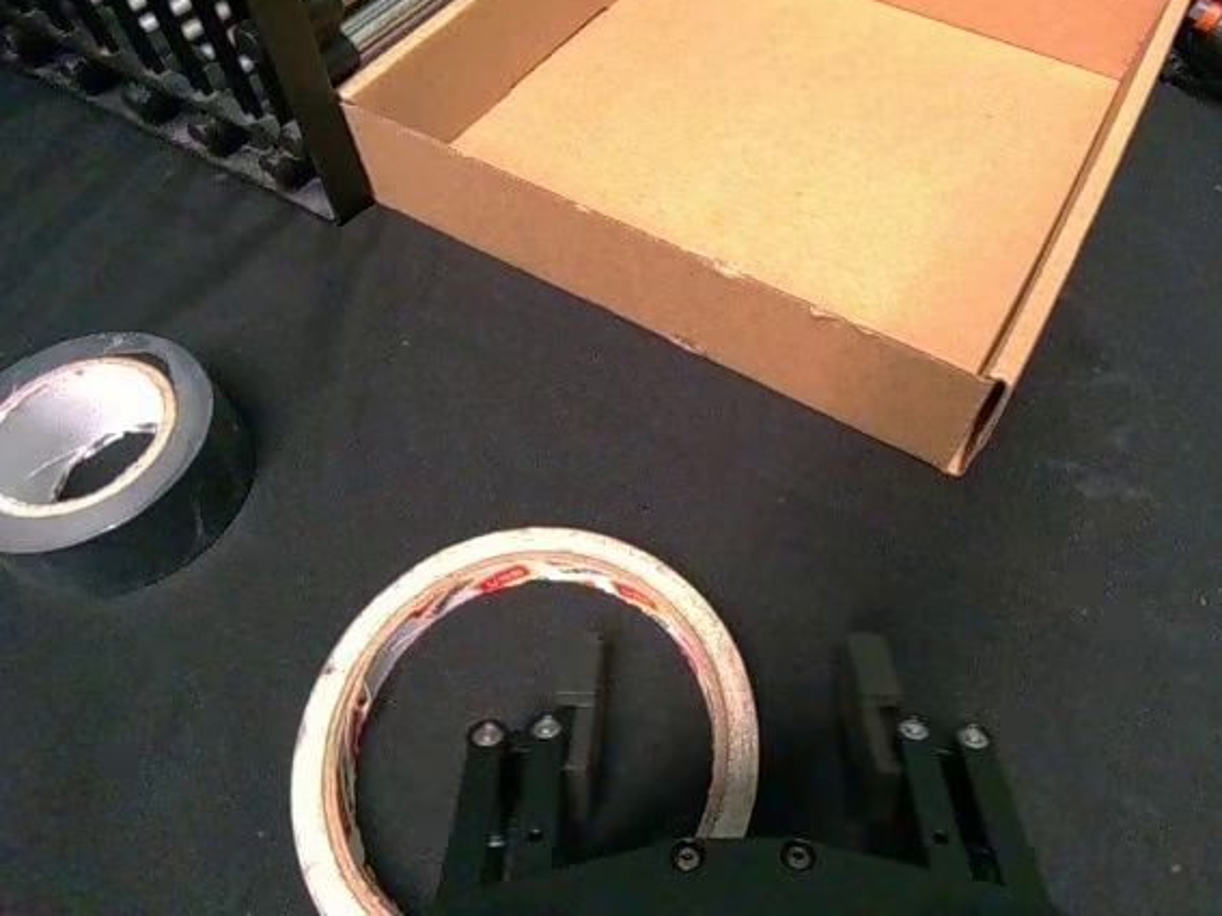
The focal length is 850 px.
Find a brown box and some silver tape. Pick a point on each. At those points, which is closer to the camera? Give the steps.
Brown box: at (800, 139), depth ≈ 28.8 cm
Silver tape: at (130, 507), depth ≈ 18.1 cm
Comparison: 18.1 < 28.8
Answer: silver tape
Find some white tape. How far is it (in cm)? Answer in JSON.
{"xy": [358, 684], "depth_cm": 17.8}
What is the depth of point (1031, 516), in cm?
21.0
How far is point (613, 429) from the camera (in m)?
0.222
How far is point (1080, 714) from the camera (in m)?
0.182
